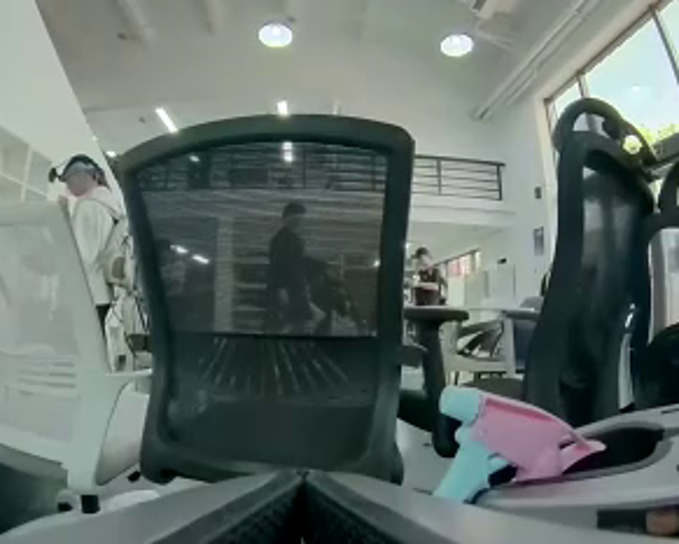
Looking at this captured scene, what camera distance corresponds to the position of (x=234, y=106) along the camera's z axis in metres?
5.75

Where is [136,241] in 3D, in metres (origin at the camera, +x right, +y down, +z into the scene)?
(-0.349, -0.057, 0.551)

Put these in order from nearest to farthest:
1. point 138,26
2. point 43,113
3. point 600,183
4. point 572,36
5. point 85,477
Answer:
point 85,477 → point 600,183 → point 43,113 → point 572,36 → point 138,26

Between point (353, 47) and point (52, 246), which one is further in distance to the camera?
point (353, 47)

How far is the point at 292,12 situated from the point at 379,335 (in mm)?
6229

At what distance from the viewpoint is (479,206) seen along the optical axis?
5.72 m

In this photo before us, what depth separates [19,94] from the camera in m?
1.86

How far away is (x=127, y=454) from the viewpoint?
1.844 ft

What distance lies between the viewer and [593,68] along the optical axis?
166.51 inches

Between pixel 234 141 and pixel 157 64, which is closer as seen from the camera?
pixel 234 141

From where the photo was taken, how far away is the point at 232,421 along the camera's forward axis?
0.56m

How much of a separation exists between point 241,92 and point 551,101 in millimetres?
5154

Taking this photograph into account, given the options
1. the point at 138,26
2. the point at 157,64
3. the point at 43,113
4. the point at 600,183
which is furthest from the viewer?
the point at 157,64

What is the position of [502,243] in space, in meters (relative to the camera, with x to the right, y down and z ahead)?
(2.843, -0.505, 5.980)

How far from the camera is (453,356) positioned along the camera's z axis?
2044 mm

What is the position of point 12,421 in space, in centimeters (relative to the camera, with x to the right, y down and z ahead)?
(-66.2, 30.1, 50.5)

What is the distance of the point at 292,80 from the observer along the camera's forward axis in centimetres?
569.6

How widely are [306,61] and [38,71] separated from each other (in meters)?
4.42

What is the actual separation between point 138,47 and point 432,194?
5.77m

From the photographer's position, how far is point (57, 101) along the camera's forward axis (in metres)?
2.38

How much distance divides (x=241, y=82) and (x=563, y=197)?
6.31 meters

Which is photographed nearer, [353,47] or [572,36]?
[572,36]

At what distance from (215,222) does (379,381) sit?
37.6 centimetres
